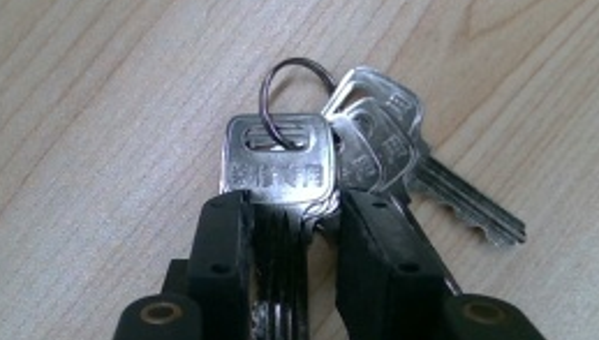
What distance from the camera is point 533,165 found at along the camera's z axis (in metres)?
0.118

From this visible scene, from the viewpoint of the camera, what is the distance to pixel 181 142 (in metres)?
0.112

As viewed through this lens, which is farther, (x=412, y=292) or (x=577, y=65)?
(x=577, y=65)

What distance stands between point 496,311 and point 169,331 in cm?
4.5

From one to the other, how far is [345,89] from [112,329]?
0.074m

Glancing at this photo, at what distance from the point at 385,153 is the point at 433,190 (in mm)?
21

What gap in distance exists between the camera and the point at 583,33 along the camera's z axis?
12.3 centimetres

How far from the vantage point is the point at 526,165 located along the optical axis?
11.8 centimetres

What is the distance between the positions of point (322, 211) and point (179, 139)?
0.127 ft

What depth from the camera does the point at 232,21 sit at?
0.115m

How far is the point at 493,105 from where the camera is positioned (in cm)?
11.9

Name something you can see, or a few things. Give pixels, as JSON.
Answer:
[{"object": "key ring", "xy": [299, 91]}]

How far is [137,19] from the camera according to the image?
0.372ft

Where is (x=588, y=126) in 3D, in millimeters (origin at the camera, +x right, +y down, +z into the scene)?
(64, -9, 120)

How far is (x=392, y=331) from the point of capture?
7.4 centimetres

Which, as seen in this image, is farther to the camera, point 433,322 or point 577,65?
point 577,65

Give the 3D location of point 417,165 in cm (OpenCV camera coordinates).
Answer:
(2.3, -0.1, 10.1)

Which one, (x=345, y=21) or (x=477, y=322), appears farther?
(x=345, y=21)
